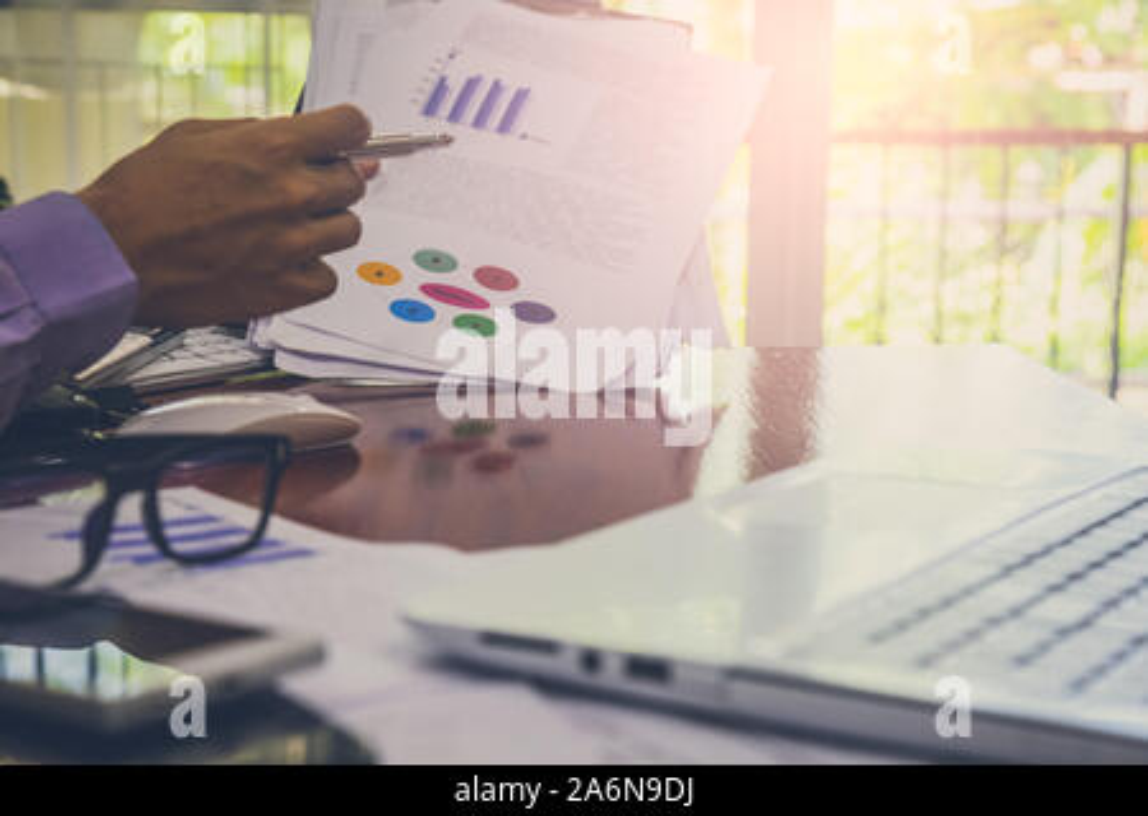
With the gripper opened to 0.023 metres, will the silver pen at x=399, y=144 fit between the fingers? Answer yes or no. Yes
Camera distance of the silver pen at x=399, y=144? I'd estimate 104.1 centimetres.
